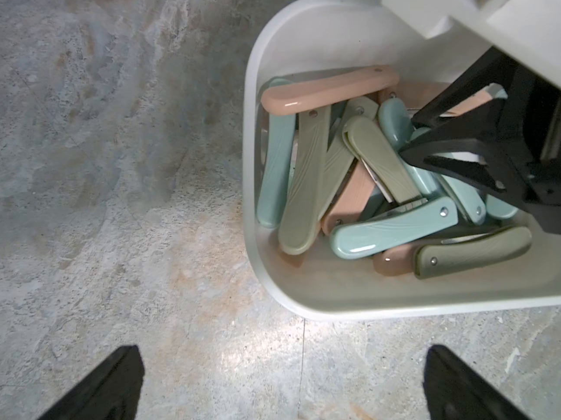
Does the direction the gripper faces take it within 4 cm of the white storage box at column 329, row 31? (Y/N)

N.

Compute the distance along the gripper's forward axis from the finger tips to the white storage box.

13.5 cm.

